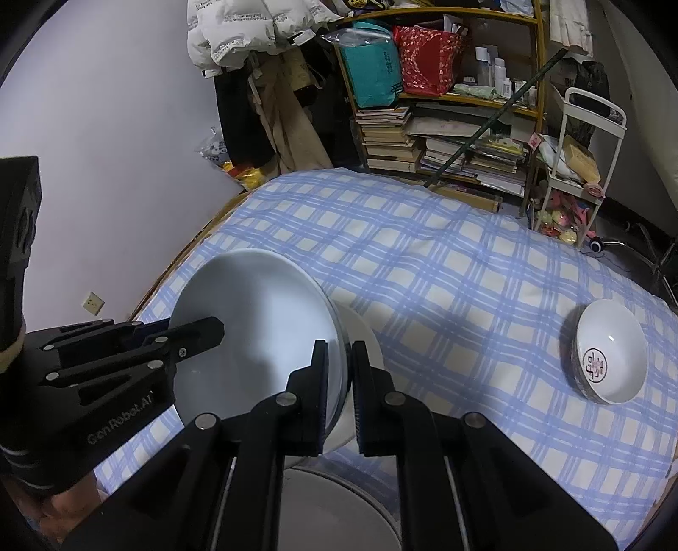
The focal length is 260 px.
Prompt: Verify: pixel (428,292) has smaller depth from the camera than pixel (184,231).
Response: yep

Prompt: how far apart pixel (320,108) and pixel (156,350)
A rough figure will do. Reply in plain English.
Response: It's about 110 centimeters.

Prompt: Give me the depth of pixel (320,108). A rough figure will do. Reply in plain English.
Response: 91 centimeters or so.

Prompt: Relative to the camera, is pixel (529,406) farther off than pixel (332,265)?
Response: nope

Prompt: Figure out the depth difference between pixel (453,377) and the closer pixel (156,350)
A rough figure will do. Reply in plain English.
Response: Just about 12 centimeters.

